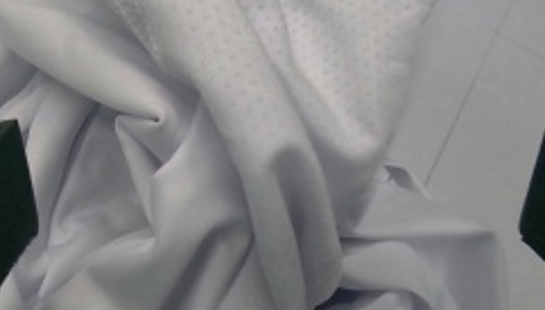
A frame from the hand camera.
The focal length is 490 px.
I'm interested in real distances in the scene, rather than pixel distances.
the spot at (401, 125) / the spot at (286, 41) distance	10.3 cm
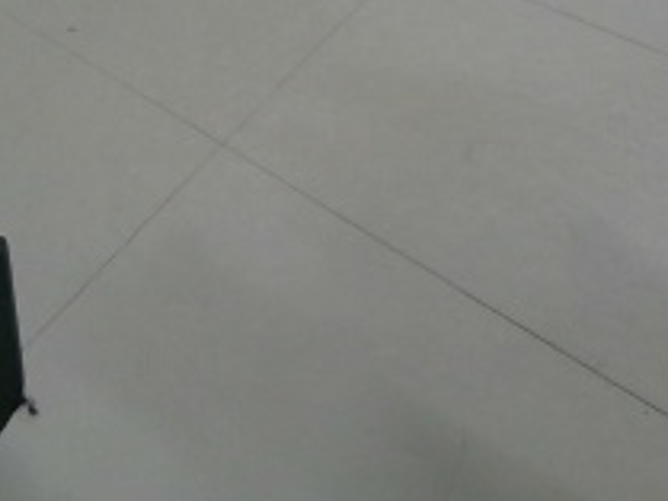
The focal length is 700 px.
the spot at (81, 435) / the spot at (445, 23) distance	15.1 cm
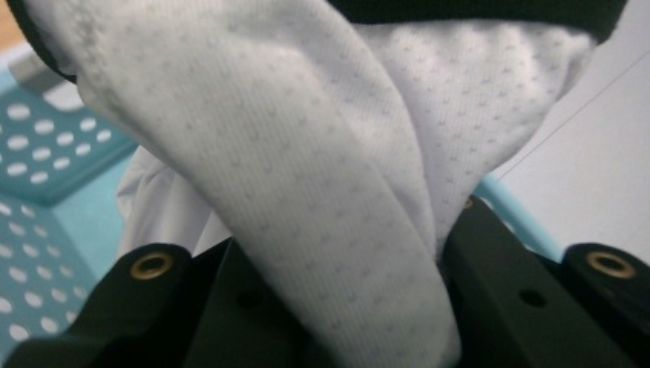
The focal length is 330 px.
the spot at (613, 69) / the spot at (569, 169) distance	10.6 cm
